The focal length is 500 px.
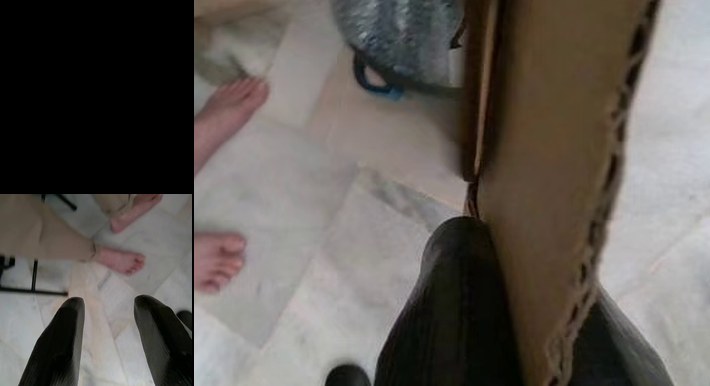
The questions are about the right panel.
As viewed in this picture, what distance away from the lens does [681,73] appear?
67.4 cm

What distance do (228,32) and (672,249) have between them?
0.775 meters

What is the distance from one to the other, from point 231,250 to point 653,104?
0.637m

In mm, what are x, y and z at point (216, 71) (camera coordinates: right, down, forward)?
(-404, -209, 820)

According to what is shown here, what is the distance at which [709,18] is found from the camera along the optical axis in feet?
2.238

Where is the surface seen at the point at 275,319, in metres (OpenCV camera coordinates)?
(-0.260, 0.186, 0.708)

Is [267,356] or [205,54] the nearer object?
[267,356]

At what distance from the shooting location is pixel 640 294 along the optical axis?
2.063 ft

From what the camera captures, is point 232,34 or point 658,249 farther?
point 232,34

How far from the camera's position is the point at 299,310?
0.703 metres

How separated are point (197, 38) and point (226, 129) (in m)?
0.184

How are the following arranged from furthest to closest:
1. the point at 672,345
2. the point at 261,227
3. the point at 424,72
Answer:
the point at 261,227, the point at 672,345, the point at 424,72

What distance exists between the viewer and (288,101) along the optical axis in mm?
779

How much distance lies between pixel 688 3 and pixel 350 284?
0.602m

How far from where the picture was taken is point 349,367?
67.3cm

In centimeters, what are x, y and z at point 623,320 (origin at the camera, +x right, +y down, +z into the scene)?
(2.4, 1.8, 7.1)

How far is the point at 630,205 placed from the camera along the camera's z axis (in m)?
0.651

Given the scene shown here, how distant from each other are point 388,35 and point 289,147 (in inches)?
13.72

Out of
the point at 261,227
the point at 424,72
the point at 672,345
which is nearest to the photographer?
the point at 424,72

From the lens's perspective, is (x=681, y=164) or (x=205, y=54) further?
(x=205, y=54)

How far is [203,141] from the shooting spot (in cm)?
74.4

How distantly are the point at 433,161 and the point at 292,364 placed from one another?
35.4 cm

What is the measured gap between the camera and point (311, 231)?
0.726 meters
